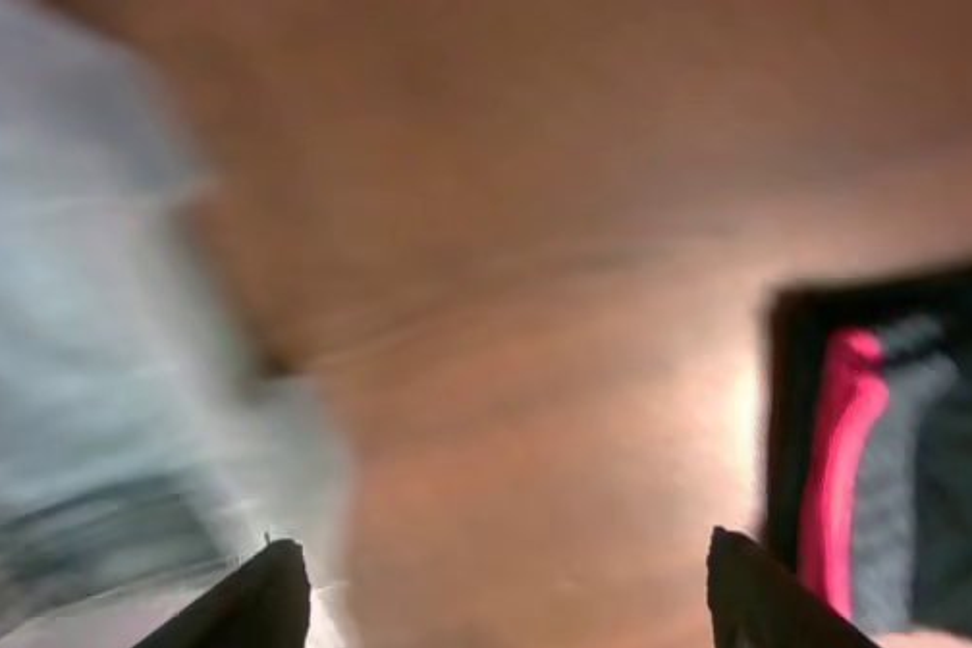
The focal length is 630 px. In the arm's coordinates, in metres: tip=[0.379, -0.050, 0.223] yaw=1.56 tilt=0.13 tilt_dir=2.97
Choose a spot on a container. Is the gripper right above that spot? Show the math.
Container: at (45, 386)
Spot straight below the gripper: (475, 279)
Gap right in the picture ≈ -0.227 m
Gap up in the picture ≈ -0.056 m
Picture right, in the arm's axes = (cos(yaw), sin(yaw)) = (cos(1.56), sin(1.56)) = (0.011, 1.000)
Picture up, in the arm's axes = (-sin(yaw), cos(yaw)) = (-1.000, 0.011)
Move = gap right × picture right + gap up × picture up = -0.227 × (0.011, 1.000) + (-0.056) × (-1.000, 0.011) = (0.054, -0.228) m
Target = tip + move = (0.379, -0.050) + (0.054, -0.228) = (0.433, -0.278) m
Length of the move = √(0.054² + (-0.228)²) = 0.234 m
Lined up (within 0.02 m)? 0.234 ≥ 0.02, so no
